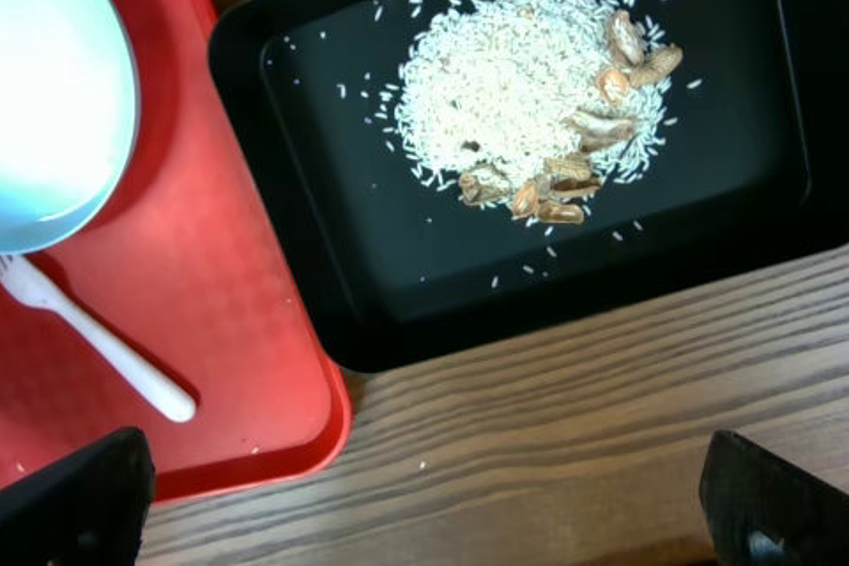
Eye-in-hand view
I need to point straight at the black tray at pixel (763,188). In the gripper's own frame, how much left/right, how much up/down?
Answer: Move the gripper 168 mm to the right and 21 mm down.
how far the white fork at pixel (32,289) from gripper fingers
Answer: That's about 331 mm.
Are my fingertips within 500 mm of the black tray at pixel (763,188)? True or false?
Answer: True.
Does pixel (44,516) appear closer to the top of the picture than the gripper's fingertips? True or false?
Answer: False.
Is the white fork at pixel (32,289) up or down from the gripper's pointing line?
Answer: It's down.
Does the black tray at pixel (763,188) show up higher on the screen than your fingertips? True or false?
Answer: True.
